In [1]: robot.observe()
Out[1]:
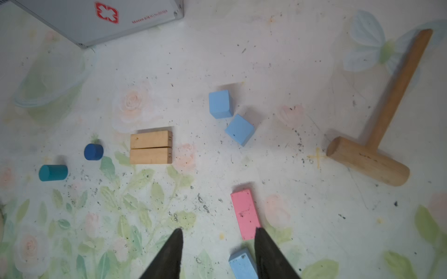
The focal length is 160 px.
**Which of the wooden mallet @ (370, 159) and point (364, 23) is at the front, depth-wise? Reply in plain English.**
From the camera's viewpoint, the closer of the wooden mallet @ (370, 159) and point (364, 23) is the wooden mallet @ (370, 159).

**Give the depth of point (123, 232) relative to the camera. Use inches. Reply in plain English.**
The z-distance from the camera to point (123, 232) is 10.9in.

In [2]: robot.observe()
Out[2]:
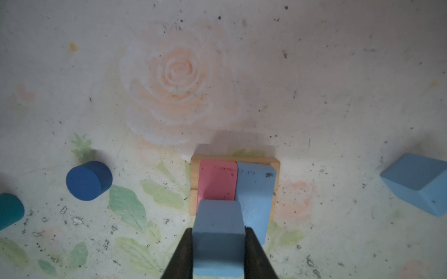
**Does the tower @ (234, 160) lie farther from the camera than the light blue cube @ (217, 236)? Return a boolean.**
True

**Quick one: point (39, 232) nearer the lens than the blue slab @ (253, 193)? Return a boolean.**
False

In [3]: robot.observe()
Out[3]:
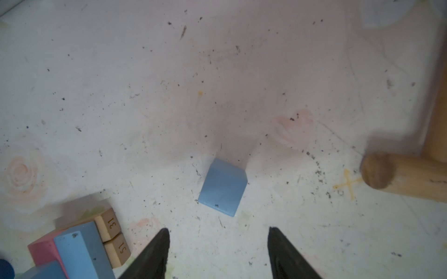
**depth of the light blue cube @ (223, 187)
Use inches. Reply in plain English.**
Looking through the camera, the light blue cube @ (223, 187) is about 4.6in away.

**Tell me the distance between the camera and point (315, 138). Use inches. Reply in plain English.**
From the viewpoint of this photo, point (315, 138) is 5.3in away.

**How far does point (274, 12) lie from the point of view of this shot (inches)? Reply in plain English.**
The distance between the lens and point (274, 12) is 5.0in.

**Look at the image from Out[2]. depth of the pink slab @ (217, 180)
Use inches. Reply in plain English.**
The scene depth at the pink slab @ (217, 180) is 4.6in.

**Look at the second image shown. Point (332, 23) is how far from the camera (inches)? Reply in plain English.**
The camera is separated from point (332, 23) by 4.8in.

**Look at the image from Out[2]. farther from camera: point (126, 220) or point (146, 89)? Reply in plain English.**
As for point (126, 220) and point (146, 89), the farther away is point (126, 220).

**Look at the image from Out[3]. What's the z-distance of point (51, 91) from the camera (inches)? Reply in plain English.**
Along the camera's viewing axis, point (51, 91) is 6.1in out.

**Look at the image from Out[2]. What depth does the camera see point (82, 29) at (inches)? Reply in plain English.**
Along the camera's viewing axis, point (82, 29) is 4.9in out.

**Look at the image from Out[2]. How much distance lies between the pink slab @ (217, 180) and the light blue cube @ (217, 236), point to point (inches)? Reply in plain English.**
A straight line from the pink slab @ (217, 180) to the light blue cube @ (217, 236) would be 1.6in long.

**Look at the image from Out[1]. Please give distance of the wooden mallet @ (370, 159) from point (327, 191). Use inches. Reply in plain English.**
Taking depth into account, the wooden mallet @ (370, 159) and point (327, 191) are 2.3in apart.

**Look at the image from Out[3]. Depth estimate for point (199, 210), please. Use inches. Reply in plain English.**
The camera sees point (199, 210) at a depth of 6.0in.

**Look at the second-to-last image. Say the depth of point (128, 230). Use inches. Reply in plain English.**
The scene depth at point (128, 230) is 6.3in.

